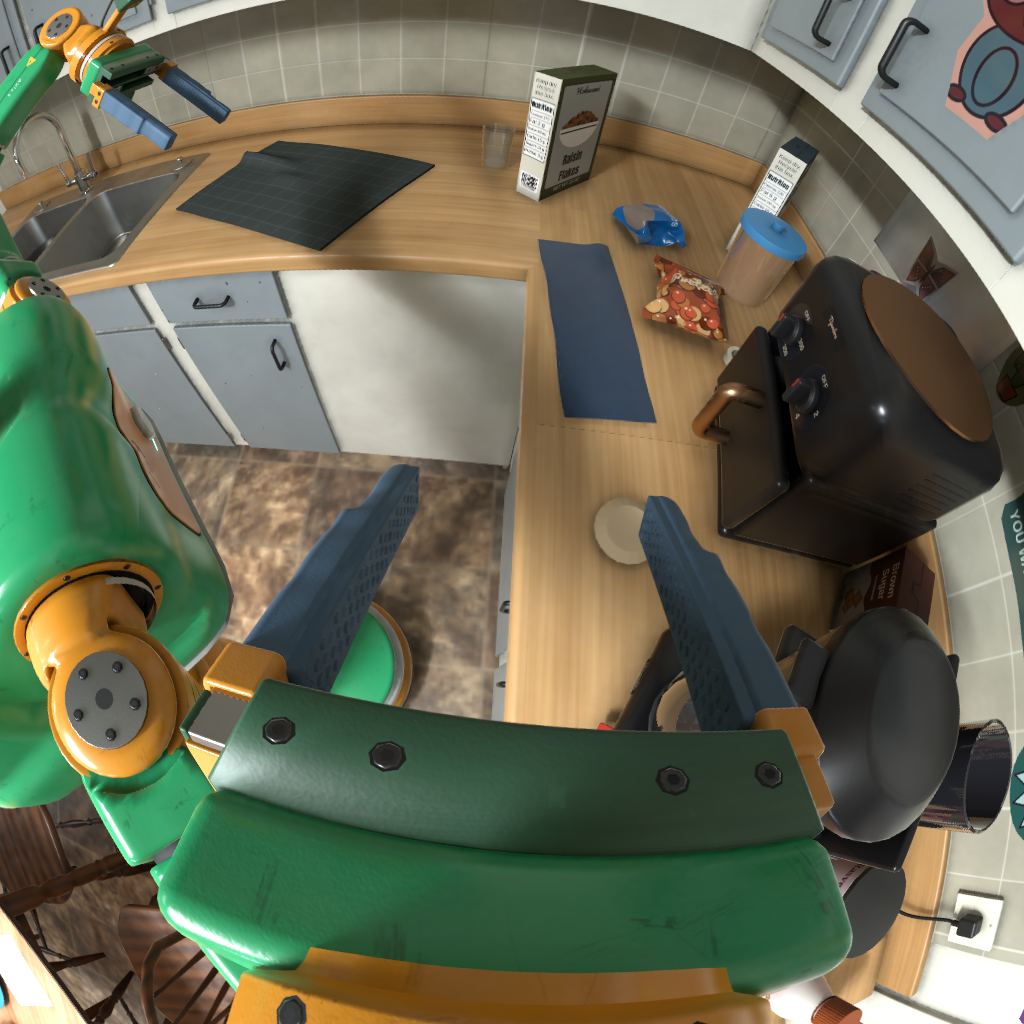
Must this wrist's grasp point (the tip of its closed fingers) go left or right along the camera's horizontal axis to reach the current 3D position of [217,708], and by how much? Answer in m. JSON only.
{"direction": "left", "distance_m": 0.055}

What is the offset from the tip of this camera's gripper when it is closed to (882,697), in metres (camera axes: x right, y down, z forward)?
(0.191, 0.103, 0.017)

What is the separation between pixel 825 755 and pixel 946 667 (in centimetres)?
11.1

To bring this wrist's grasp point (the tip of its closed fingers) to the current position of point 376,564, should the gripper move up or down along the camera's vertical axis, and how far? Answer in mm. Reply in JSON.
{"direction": "down", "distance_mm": 18}

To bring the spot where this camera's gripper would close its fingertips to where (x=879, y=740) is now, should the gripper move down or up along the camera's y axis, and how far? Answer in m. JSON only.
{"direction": "down", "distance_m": 0.124}

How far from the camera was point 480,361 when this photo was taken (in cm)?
106.9

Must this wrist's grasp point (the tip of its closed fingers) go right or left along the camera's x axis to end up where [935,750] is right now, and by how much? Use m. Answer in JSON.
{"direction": "right", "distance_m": 0.244}

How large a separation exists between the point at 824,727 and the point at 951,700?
0.358 ft

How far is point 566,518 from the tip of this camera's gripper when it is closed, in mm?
405

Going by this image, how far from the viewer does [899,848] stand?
0.604ft

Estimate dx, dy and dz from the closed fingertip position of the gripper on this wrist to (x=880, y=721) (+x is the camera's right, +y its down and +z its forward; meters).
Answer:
(0.188, 0.115, 0.012)

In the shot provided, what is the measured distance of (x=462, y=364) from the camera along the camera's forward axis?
1.08 m

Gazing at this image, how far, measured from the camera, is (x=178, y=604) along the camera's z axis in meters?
0.24

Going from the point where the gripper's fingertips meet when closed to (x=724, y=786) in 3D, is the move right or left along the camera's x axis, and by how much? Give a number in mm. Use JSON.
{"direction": "right", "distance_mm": 21}

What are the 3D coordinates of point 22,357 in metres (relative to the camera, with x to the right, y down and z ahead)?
(-0.294, -0.093, 0.164)

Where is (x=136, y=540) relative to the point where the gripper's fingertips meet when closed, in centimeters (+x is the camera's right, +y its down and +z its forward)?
(-18.7, 1.7, 1.0)

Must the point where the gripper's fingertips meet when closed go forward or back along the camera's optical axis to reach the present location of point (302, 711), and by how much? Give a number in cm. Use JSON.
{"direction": "back", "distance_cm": 11.2}

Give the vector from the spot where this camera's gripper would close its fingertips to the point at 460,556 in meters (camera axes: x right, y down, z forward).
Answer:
(-0.168, 0.143, 1.306)

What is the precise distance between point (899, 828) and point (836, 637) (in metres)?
0.14

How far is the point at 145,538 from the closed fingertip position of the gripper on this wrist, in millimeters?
188
